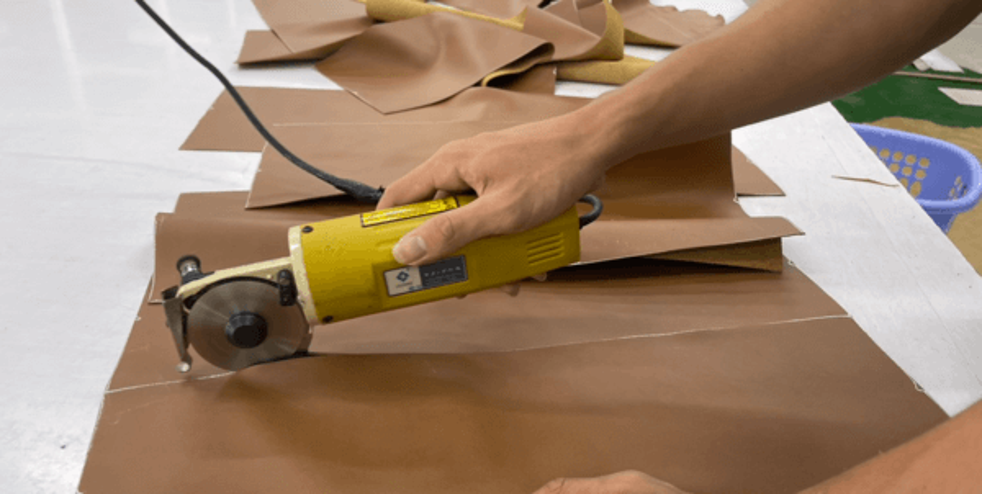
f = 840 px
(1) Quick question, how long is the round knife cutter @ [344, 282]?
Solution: 10.0 inches, roughly.
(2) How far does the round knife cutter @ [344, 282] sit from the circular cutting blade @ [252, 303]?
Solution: I get 2.2 inches.
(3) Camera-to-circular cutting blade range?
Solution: 19.4 inches from the camera.
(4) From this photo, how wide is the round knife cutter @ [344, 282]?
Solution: About 2.4 inches, judging by the image.
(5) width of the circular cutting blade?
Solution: Somewhere near 2.8 inches.
